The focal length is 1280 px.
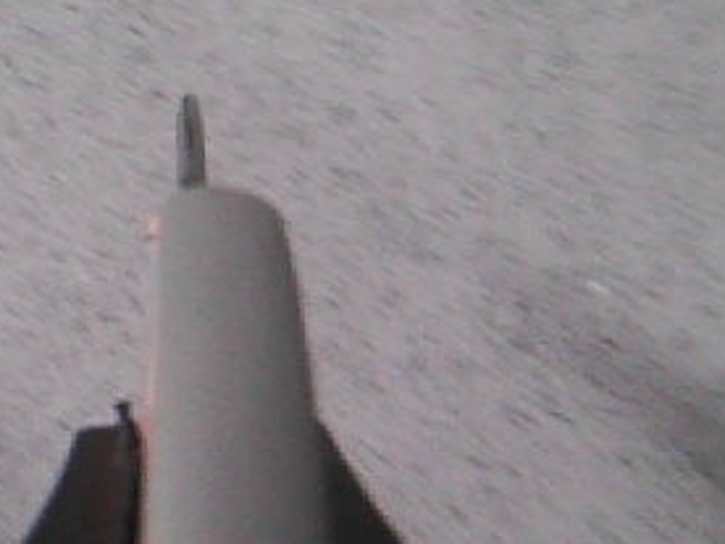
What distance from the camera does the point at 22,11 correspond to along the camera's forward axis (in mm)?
515

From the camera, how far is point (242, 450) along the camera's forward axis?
85mm

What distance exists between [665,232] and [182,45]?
193mm

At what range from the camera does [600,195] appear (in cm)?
42.4

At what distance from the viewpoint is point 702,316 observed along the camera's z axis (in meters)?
0.402

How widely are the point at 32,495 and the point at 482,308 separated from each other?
0.534 feet

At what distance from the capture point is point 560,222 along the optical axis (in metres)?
0.423

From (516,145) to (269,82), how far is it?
95mm

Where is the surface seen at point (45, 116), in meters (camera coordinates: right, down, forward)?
(-0.124, -0.060, 0.492)

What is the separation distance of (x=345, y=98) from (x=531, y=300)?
0.102m

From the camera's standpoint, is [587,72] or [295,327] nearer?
[295,327]

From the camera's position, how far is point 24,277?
18.36 inches

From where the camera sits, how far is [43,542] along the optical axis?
0.092 metres

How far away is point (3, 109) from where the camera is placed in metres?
0.499

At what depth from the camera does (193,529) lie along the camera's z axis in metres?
0.080

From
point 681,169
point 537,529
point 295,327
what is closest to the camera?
point 295,327

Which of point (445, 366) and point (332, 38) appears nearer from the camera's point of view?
point (445, 366)

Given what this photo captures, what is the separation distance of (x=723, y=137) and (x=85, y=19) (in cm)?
24.6

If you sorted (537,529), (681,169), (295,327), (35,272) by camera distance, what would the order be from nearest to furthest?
(295,327), (537,529), (681,169), (35,272)

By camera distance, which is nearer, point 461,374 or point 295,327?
point 295,327

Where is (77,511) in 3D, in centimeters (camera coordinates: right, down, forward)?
(-2.1, 1.8, 9.6)

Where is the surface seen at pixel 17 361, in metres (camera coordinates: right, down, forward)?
(-0.124, 0.032, 0.454)
